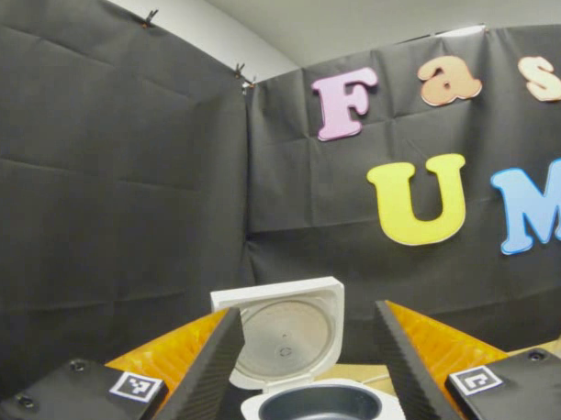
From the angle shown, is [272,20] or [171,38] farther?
[272,20]

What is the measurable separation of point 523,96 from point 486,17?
6.992 ft

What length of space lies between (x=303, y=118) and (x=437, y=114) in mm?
560

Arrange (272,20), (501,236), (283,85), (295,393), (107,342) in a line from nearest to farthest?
(295,393) → (107,342) → (501,236) → (283,85) → (272,20)

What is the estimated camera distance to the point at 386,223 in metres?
0.94

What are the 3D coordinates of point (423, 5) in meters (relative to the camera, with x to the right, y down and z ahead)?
(1.260, -2.060, 1.772)

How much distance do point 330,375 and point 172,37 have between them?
1580 mm

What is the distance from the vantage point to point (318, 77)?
1.20 metres

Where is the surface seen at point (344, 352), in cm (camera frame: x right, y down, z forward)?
(21.6, 59.6, 93.0)

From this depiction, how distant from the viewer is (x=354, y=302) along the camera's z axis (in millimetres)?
950

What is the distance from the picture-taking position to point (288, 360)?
1.614 feet

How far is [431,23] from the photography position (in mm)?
2005

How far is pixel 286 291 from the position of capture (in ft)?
1.60

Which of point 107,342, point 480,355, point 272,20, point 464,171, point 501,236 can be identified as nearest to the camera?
point 480,355

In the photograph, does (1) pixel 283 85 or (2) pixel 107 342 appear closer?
(2) pixel 107 342

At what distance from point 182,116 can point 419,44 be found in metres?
1.07

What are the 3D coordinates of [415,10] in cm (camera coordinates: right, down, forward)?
(121.1, -205.7, 186.8)

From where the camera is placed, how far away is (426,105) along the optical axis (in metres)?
0.93

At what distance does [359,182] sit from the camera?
101.6 centimetres

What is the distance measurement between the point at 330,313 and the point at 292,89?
1133mm

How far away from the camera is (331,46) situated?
268.9 cm

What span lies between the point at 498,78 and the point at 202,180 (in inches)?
49.44

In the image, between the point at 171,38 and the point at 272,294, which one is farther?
the point at 171,38
